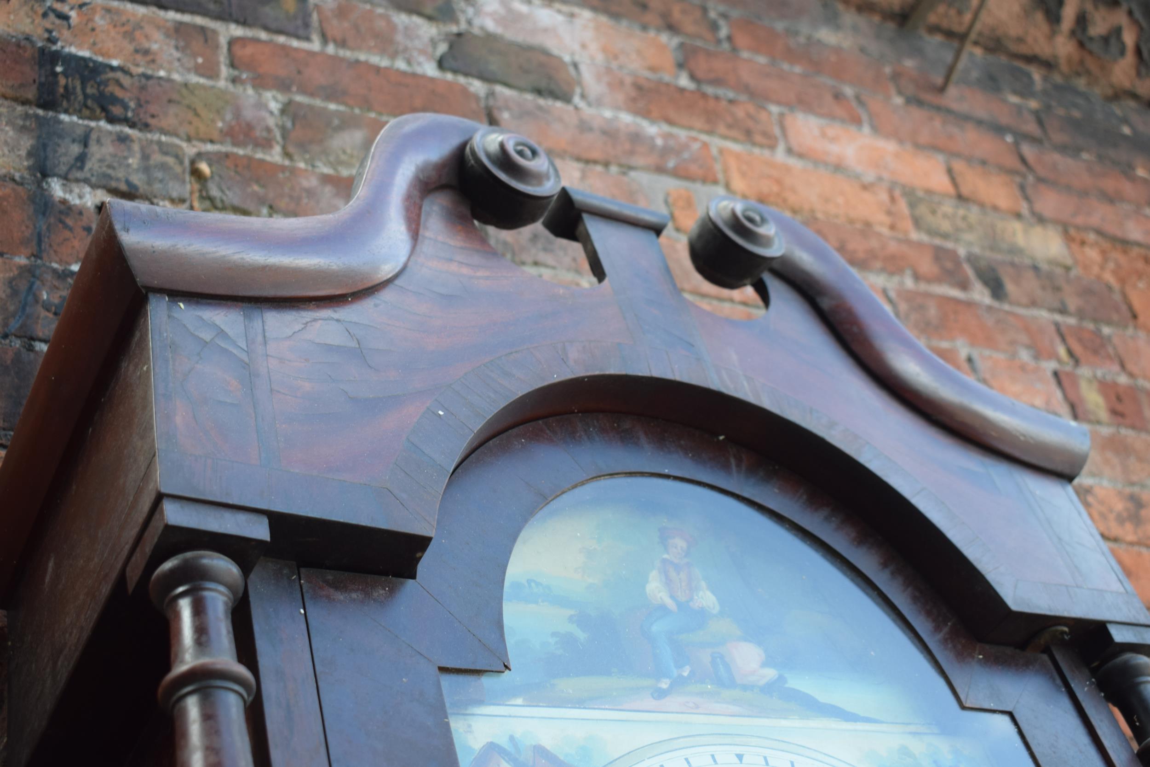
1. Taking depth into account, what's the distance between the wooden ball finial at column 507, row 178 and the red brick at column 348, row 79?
approx. 38.6 cm
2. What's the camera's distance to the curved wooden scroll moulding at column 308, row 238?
approx. 100.0 cm
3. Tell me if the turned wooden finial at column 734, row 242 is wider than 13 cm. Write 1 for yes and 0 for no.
0
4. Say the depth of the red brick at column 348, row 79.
approx. 143.9 cm
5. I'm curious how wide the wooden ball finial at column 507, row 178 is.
approx. 5.7 cm
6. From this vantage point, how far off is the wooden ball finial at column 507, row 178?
approx. 110.0 cm
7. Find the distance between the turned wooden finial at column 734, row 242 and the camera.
approx. 117.7 cm
